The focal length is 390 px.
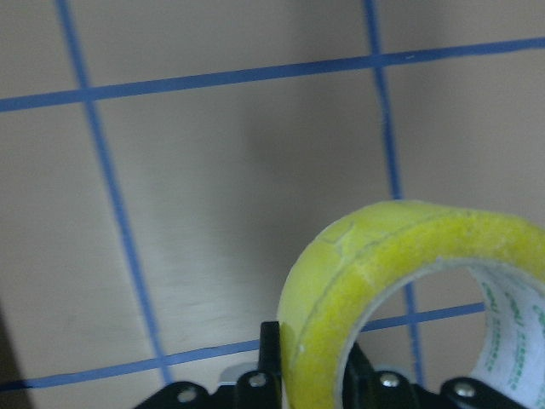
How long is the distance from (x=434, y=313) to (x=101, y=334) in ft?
1.02

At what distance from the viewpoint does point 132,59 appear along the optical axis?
1.028ft

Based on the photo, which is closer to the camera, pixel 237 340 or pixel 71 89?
pixel 71 89

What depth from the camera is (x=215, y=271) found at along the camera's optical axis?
35.3cm

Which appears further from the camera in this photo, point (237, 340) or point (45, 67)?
point (237, 340)

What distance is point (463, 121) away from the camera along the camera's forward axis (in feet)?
1.14

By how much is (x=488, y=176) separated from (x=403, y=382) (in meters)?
0.31

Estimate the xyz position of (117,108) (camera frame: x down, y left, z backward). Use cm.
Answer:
(-7.9, 12.7, -31.9)

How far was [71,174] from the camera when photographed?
12.81 inches

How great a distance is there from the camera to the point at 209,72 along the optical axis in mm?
321

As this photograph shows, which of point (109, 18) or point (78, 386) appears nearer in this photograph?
point (109, 18)

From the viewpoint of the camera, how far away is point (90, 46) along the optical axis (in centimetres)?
30.9

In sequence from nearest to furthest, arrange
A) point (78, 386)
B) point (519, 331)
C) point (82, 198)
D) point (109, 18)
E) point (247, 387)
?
point (247, 387) < point (519, 331) < point (109, 18) < point (82, 198) < point (78, 386)

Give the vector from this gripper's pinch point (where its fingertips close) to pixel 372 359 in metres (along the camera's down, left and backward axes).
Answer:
(0.091, -0.083, -0.223)

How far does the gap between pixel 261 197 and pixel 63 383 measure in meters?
0.25

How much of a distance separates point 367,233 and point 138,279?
27.2 cm

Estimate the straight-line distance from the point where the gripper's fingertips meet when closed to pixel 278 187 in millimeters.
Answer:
198

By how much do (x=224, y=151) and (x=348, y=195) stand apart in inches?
4.56

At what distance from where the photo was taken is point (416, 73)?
0.34 meters

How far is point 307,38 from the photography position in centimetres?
32.3

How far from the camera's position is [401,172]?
0.35 metres

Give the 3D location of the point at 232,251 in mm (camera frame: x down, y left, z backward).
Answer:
(41, 38, -351)

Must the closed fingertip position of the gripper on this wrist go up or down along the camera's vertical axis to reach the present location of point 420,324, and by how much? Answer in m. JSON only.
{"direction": "down", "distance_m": 0.057}

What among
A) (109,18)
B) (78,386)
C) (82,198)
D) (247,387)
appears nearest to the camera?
(247,387)

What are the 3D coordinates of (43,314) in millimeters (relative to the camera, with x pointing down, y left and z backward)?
(95, 203, -345)

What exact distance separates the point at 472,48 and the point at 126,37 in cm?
28.6

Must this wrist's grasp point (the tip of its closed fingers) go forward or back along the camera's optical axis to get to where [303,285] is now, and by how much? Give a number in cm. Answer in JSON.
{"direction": "back", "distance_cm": 2.0}
